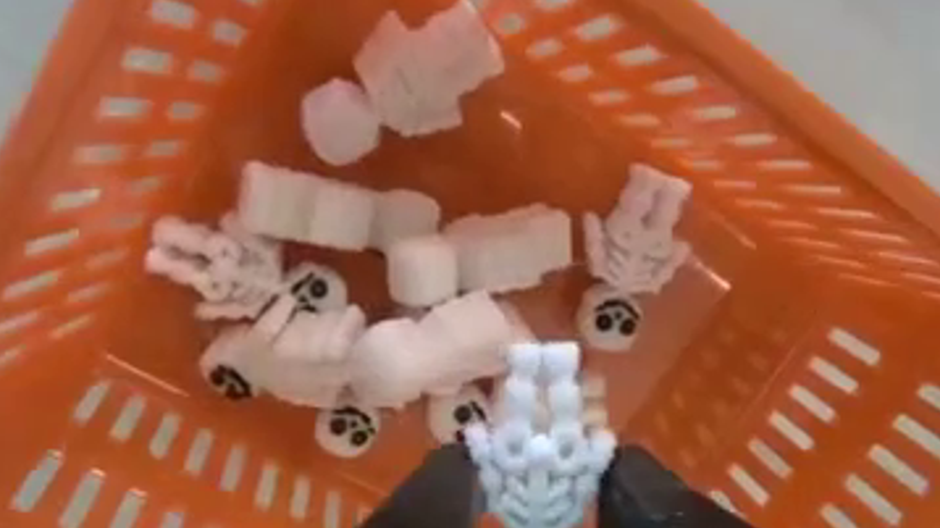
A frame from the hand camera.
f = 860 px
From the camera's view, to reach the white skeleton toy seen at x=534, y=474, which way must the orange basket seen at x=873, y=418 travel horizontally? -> Left.
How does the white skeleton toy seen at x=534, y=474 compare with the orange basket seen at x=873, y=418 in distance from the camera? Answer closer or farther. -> Closer.
